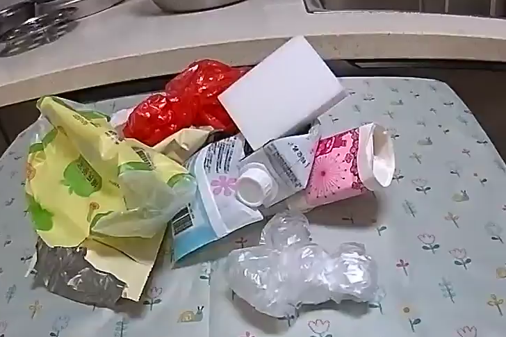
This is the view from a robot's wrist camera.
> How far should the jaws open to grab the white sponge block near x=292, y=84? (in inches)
Roughly 3.9 in.
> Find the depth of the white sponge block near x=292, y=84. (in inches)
Roughly 14.3 in.
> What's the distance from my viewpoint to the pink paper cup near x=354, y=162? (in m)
Roughly 0.330 m.
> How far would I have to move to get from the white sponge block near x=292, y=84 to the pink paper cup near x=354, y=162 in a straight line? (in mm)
Roughly 93 mm.
